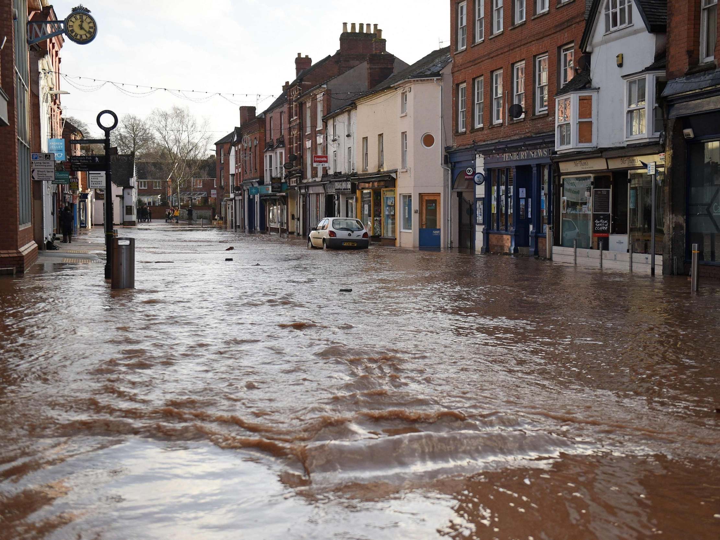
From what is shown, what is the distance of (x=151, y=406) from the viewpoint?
6.41 metres

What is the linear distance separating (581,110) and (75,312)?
57.1ft

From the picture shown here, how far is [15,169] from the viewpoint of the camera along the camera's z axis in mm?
19312

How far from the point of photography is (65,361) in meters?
8.29

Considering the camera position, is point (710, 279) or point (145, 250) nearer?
point (710, 279)

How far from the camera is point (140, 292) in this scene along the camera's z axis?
49.9ft

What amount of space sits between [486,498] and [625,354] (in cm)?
494

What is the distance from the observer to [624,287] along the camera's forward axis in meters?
17.3

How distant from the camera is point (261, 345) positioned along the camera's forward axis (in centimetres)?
930

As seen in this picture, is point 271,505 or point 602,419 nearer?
point 271,505

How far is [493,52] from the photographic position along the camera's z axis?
1277 inches

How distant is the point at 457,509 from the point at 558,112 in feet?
75.6

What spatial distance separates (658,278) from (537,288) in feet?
13.8

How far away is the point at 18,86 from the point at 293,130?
41800 millimetres

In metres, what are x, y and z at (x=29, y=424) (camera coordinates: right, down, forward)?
(-2.36, 1.10, 5.91)

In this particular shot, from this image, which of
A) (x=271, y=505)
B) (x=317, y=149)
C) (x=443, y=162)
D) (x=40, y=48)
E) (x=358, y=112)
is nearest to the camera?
(x=271, y=505)

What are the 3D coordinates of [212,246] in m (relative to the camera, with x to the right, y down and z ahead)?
(-6.75, -1.07, 37.84)

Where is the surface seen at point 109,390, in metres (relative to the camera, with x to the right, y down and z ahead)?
(-2.12, 1.01, 6.97)

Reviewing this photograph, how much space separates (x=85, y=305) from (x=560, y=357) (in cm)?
788

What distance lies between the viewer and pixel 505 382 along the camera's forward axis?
24.3ft

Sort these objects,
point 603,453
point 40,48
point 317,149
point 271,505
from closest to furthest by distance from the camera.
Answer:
point 271,505 < point 603,453 < point 40,48 < point 317,149

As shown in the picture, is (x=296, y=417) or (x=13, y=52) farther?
(x=13, y=52)

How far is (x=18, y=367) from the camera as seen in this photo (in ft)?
26.3
